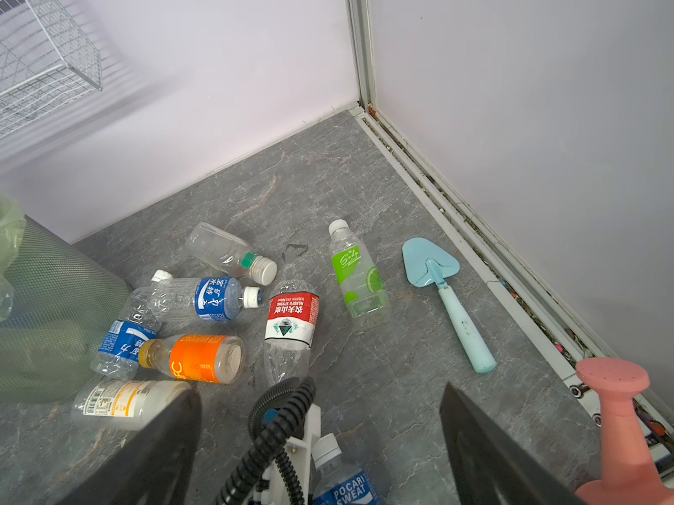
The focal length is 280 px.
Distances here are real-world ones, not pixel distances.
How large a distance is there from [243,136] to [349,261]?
44.0 cm

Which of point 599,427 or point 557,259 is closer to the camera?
point 599,427

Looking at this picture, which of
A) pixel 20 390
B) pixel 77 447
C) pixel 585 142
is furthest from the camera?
pixel 77 447

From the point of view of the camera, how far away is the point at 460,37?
38.0cm

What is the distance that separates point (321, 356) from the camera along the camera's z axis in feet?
1.317

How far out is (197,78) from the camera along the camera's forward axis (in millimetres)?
537

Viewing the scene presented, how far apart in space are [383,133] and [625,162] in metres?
0.419

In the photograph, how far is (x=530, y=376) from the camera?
349mm

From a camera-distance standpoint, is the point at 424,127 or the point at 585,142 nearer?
the point at 585,142

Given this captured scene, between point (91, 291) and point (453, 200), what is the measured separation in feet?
2.047

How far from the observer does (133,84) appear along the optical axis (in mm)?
501

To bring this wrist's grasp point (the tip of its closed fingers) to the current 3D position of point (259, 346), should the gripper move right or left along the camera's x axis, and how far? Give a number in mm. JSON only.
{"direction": "left", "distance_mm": 111}

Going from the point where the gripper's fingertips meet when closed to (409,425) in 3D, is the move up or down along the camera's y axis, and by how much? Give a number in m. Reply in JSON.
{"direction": "down", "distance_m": 0.143}

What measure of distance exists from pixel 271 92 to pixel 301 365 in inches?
21.24

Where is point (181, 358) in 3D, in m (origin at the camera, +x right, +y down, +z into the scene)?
(-0.212, 0.135, 0.378)

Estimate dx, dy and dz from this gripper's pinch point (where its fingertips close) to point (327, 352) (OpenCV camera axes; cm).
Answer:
(-0.8, 8.3, 30.7)

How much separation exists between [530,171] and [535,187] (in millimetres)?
21

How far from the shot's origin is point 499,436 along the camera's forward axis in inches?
2.88

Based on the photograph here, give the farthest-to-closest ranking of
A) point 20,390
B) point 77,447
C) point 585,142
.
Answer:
1. point 77,447
2. point 20,390
3. point 585,142

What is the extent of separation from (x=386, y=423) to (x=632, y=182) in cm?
34.2

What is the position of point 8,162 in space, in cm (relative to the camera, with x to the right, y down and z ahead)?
(-63.2, -16.2, 50.3)

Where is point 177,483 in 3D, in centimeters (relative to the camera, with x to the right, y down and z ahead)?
(-4.7, 6.4, 8.4)

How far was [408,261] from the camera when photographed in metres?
0.429

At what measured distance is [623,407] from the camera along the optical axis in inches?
9.42

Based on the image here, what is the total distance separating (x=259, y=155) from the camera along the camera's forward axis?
65.3 centimetres

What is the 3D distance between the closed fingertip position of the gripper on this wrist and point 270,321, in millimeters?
299

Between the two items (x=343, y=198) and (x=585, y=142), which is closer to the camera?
(x=585, y=142)
